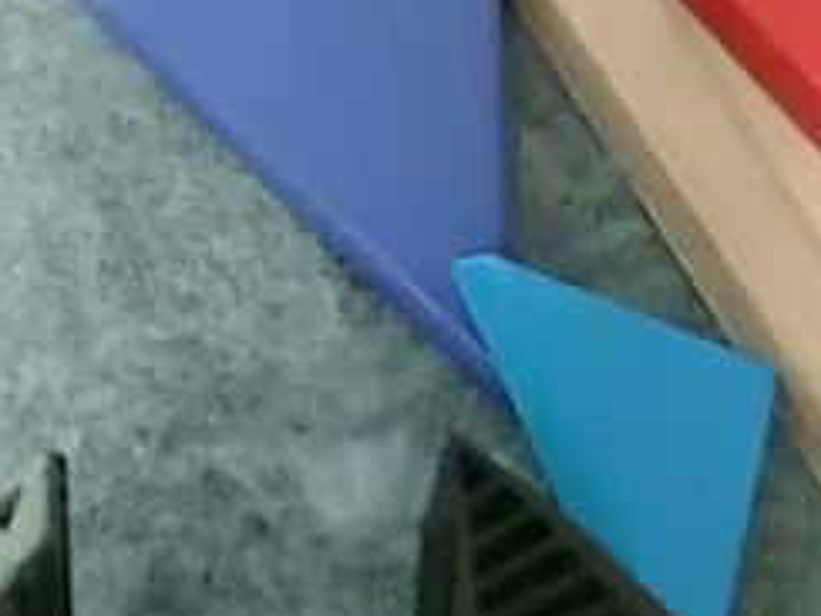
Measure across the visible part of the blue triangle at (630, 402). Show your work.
True size: about 3.4 cm
Edges: (484, 256), (749, 520)
Size in pixels = sqrt((749 - 484)^2 + (520 - 256)^2) = 374 px
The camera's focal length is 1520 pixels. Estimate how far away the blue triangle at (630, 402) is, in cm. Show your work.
Distance from the camera = focal length * true size / size in pixels = 1520 * 3.4 / 374 = 13.8 cm
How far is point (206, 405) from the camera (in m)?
0.149
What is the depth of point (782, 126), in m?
0.148
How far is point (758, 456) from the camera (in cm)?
13.9
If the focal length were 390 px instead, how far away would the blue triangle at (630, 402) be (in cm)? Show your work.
Distance from the camera = focal length * true size / size in pixels = 390 * 3.4 / 374 = 3.5 cm
